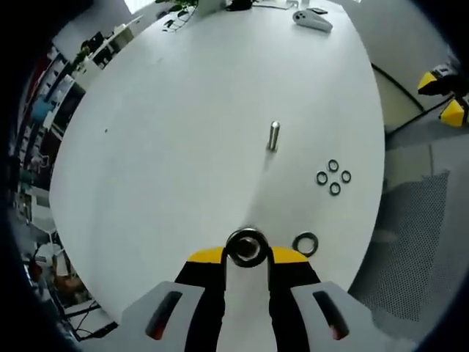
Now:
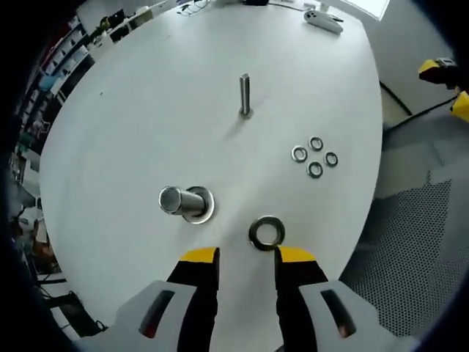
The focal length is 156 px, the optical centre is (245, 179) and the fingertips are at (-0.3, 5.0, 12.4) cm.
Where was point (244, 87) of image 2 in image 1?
[274, 133]
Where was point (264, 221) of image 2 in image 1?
[303, 236]
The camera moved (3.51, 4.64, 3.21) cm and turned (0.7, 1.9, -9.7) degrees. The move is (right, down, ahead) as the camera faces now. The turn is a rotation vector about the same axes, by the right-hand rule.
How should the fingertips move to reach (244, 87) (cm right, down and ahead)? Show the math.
Match in image 1: (274, 133)
Lens distortion: too large to triangulate
Estimated depth ~ 13.2 cm
Right of the camera ~ -0.1 cm
Down from the camera ~ -8.9 cm
From the fingertips = (right, down, depth) - fingertips = (-0.1, -8.9, 13.2) - (-0.3, 5.0, 12.4) = (0.2, -13.9, 0.8) cm
Between the fingers? no
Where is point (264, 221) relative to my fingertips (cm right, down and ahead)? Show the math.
Match in image 1: (303, 236)
Lens distortion: too large to triangulate
Estimated depth ~ 15.0 cm
Right of the camera ~ 1.9 cm
Down from the camera ~ 4.2 cm
From the fingertips = (right, down, depth) - fingertips = (1.9, 4.2, 15.0) - (-0.3, 5.0, 12.4) = (2.2, -0.8, 2.6) cm
Between the fingers? no
